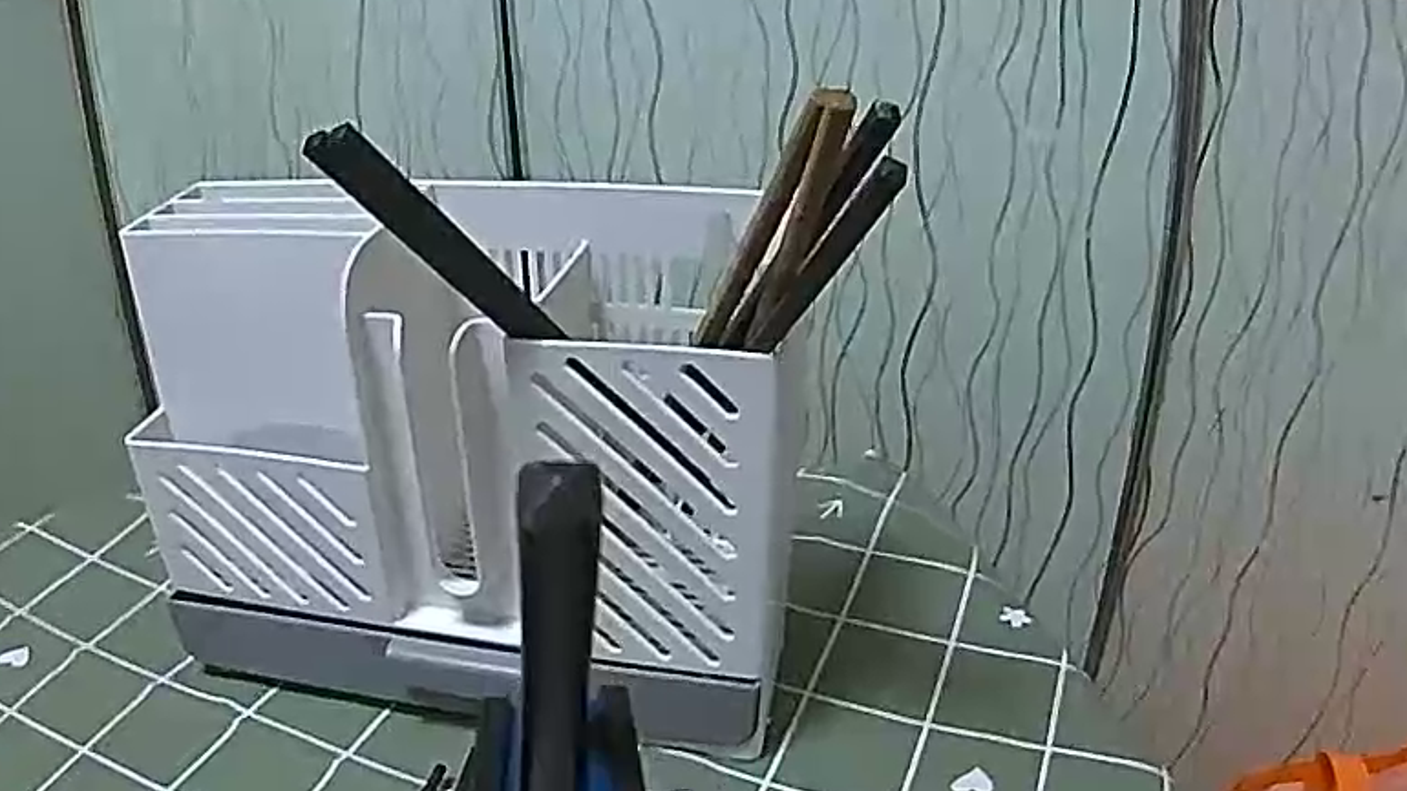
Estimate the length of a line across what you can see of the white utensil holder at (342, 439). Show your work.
True span ≈ 18.5 cm
Edges: (449, 700), (467, 183)
Apparent span = √((467 - 449)² + (700 - 183)²) = 517 px
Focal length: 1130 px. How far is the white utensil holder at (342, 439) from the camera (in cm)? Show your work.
Depth = focal length × true span / apparent span = 1130 × 18.5 / 517 = 40.4 cm
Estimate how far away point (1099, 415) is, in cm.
65.6
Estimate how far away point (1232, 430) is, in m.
0.603
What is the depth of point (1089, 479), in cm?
67.9
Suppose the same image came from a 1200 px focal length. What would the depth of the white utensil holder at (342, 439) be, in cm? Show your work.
Depth = focal length × true span / apparent span = 1200 × 18.5 / 517 = 42.9 cm
